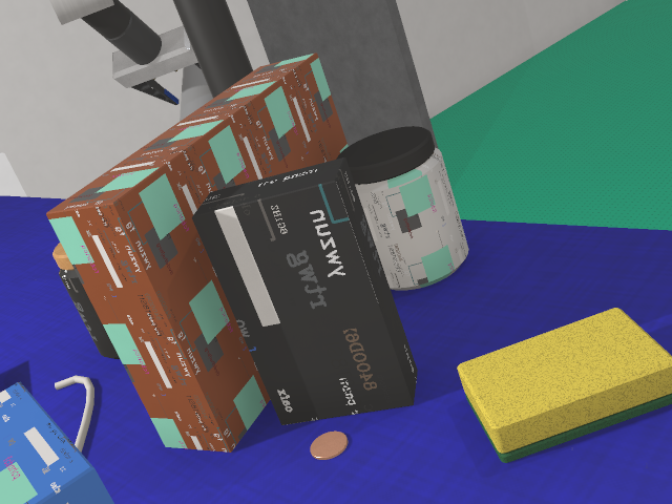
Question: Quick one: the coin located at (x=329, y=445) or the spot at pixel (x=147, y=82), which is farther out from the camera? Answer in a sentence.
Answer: The spot at pixel (x=147, y=82) sits farther back.

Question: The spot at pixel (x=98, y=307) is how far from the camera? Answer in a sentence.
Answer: It's about 51.0 cm away.

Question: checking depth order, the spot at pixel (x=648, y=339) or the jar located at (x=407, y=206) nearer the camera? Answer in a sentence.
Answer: The closer one is the spot at pixel (x=648, y=339).

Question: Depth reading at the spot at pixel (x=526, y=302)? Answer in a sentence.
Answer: The depth is 58.0 cm.

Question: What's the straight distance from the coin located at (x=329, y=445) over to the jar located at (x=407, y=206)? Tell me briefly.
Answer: approx 20.0 cm

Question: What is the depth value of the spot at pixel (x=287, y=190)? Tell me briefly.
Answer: Estimated at 46.1 cm.

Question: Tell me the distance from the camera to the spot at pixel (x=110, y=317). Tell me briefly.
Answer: Maybe 51.0 cm.

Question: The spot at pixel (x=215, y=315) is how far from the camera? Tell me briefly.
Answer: About 52.6 cm from the camera.

